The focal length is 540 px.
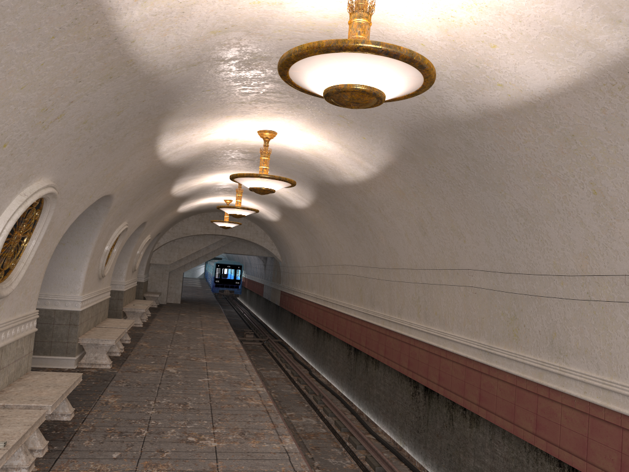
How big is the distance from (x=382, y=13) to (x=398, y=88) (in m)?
1.10

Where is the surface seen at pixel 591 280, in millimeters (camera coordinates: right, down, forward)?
(2575, 414, 5058)

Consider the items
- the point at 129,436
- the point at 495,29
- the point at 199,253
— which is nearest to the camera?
the point at 495,29

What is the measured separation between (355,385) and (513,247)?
7311mm

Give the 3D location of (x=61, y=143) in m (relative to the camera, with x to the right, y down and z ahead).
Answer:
(-2.23, -0.81, 4.80)

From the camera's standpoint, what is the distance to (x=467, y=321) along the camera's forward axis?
752 cm

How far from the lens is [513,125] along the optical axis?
488 cm

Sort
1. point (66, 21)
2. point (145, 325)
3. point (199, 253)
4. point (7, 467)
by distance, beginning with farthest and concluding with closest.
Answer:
point (199, 253), point (145, 325), point (7, 467), point (66, 21)

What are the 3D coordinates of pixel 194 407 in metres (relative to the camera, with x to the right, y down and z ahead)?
(-1.64, 2.33, 7.43)

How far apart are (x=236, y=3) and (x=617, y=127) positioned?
2925mm

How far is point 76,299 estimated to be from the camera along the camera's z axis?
9261mm

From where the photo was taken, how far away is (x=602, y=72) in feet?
12.2

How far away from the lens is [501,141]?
17.1 ft

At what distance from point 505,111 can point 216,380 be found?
6577 millimetres

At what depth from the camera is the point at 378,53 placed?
9.98 feet

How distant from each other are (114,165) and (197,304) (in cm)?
1819

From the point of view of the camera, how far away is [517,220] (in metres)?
5.84

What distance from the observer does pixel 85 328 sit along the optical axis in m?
9.94

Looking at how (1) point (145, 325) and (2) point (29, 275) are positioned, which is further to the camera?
(1) point (145, 325)

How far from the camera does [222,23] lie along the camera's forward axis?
4245mm

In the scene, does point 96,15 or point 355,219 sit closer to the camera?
point 96,15

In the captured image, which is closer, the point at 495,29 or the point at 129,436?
the point at 495,29

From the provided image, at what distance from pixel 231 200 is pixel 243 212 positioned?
16.6ft
